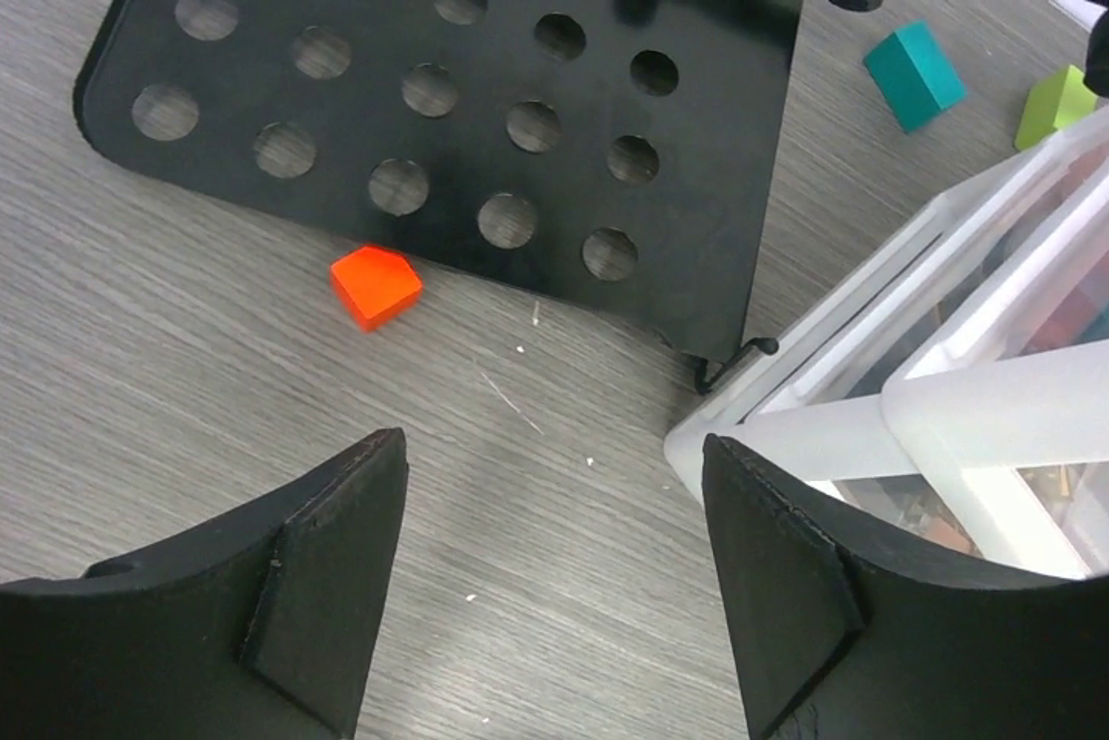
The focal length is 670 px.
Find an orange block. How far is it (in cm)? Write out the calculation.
Position in the image: (375, 281)
Edges: (342, 303), (407, 262)
Apparent span = √((407 − 342)² + (303 − 262)²) = 77 px
Physical span ≈ 2.9 cm
Distance from the camera = focal length × physical span / apparent span = 670 × 2.9 / 77 = 25.2 cm
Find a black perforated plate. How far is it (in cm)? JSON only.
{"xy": [666, 84], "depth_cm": 29.5}
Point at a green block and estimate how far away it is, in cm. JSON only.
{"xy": [911, 68], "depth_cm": 35.2}
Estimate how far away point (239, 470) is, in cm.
24.2
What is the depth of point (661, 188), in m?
0.276
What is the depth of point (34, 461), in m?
0.224
